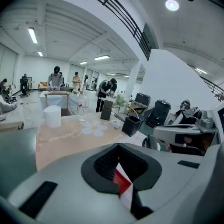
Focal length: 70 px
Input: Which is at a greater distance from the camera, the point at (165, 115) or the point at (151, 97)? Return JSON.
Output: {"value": "point at (151, 97)"}
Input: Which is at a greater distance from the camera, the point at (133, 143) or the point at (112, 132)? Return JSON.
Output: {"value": "point at (112, 132)"}
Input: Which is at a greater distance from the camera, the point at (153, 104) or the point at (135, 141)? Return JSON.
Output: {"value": "point at (153, 104)"}
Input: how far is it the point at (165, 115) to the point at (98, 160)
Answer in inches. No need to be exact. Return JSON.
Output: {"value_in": 103}
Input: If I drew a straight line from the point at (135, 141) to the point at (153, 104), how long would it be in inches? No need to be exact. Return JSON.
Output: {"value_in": 112}
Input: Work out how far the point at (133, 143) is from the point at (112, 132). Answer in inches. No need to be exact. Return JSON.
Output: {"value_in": 6}
